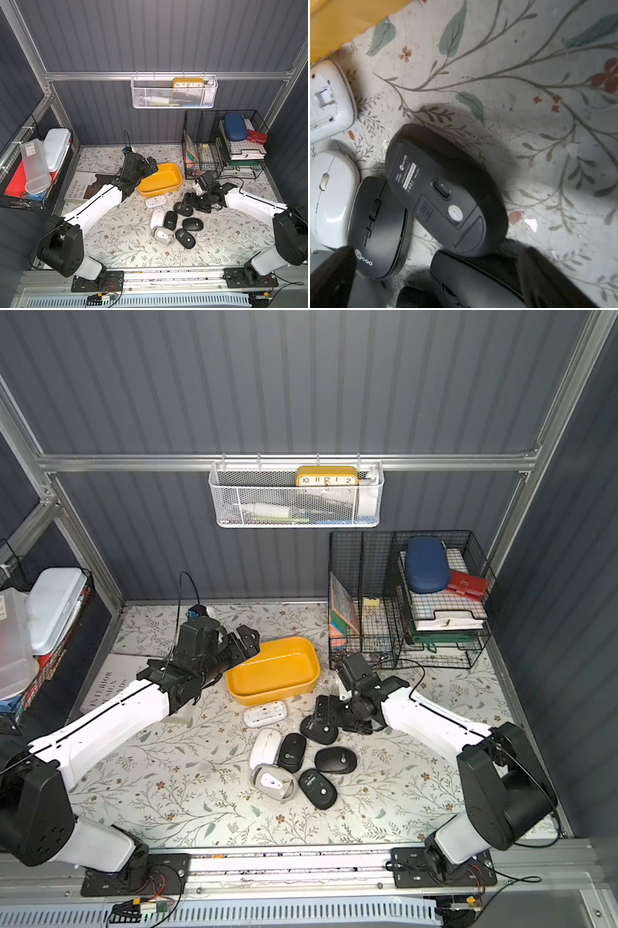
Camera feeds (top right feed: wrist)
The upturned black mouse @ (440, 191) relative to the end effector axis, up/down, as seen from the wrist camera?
Up: 0.5cm.

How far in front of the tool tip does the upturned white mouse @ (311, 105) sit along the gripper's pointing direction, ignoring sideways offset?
10.7cm.

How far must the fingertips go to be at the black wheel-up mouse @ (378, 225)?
9.1cm.

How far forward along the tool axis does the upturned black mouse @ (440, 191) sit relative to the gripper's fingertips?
4.0cm.

